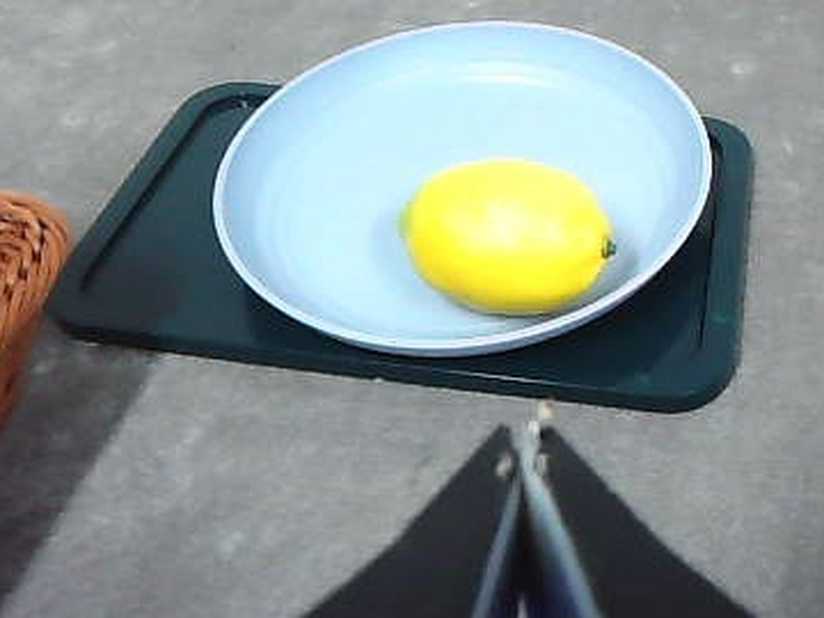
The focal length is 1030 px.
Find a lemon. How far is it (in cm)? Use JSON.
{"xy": [509, 234], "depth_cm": 34.8}
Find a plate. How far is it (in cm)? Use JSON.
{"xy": [319, 170], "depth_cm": 43.8}
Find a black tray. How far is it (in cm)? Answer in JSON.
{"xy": [147, 280], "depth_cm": 40.9}
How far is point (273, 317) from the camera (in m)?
0.390
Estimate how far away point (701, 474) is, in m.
0.337
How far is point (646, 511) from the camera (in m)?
0.328
